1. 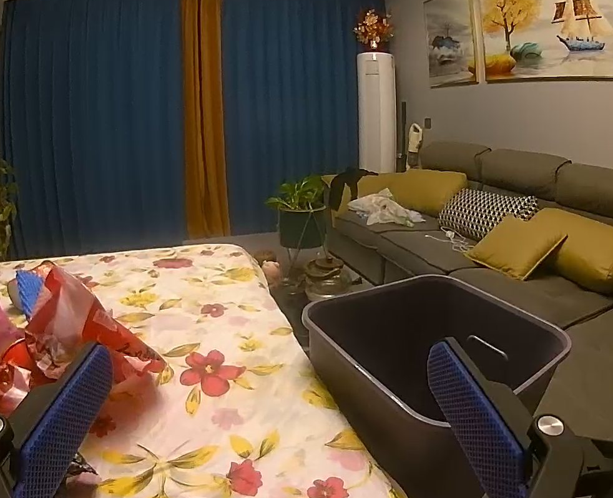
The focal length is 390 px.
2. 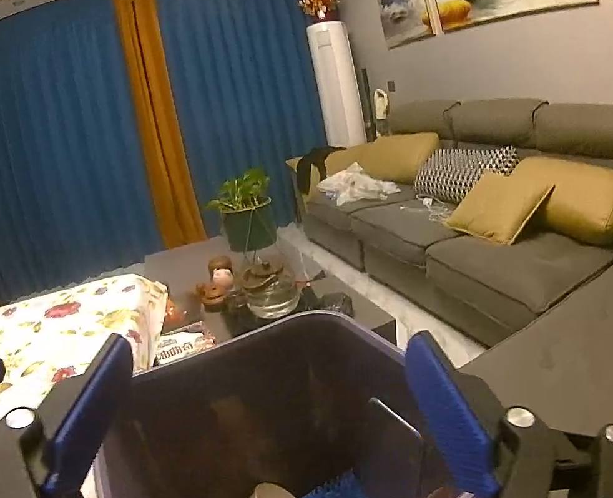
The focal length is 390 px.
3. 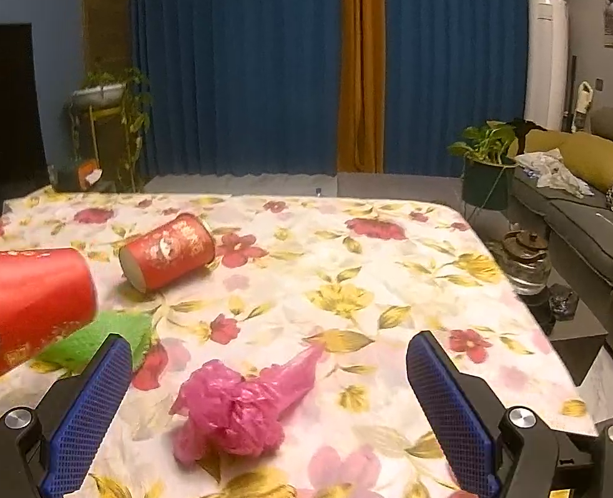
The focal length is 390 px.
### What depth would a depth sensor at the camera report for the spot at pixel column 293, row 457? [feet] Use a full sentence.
The camera depth at the spot at pixel column 293, row 457 is 0.7 ft.

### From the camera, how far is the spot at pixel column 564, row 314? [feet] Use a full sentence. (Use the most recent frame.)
Relative to the camera, the spot at pixel column 564, row 314 sits at a depth of 2.7 ft.

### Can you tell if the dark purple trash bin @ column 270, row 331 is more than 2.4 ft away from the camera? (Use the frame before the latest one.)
no

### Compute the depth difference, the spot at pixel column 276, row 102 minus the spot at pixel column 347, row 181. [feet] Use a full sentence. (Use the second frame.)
Measured from the camera, the spot at pixel column 276, row 102 sits behind the spot at pixel column 347, row 181 by 2.7 ft.

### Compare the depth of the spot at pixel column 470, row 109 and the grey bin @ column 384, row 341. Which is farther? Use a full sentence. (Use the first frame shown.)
Comparing the grey bin @ column 384, row 341 and the spot at pixel column 470, row 109, the more distant object is the spot at pixel column 470, row 109.

